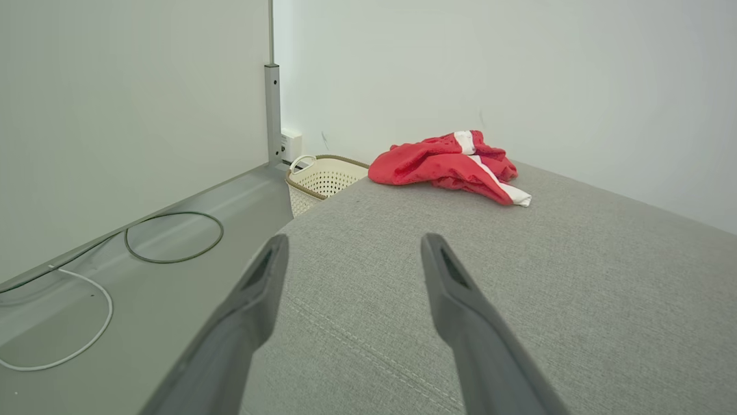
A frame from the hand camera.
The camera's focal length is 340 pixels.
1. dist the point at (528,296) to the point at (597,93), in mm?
519
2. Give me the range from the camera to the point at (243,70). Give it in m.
0.832
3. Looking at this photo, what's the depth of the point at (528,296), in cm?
29.7
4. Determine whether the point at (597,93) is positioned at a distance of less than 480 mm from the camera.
No.
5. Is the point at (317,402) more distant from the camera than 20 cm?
Yes.
